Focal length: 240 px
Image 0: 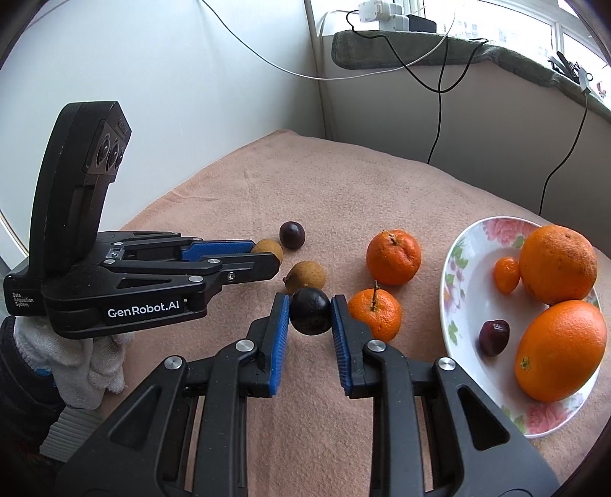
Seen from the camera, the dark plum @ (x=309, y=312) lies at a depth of 12 centimetres.
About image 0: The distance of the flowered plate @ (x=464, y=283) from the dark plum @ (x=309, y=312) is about 11 centimetres.
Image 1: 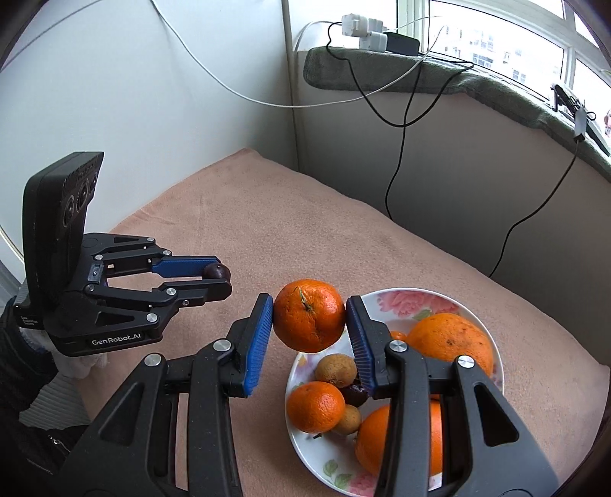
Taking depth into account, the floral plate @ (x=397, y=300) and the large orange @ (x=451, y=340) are 7 centimetres apart.
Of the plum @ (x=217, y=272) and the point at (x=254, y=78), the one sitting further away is the point at (x=254, y=78).
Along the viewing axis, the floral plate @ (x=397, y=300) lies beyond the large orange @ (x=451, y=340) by 7 centimetres.
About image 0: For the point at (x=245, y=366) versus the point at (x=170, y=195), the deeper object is the point at (x=170, y=195).
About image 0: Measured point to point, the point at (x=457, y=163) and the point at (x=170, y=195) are 48 centimetres apart.
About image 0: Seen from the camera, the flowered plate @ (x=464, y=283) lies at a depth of 13 centimetres.
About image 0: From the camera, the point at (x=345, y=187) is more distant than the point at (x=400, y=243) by 11 centimetres.
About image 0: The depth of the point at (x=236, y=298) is 18 centimetres.
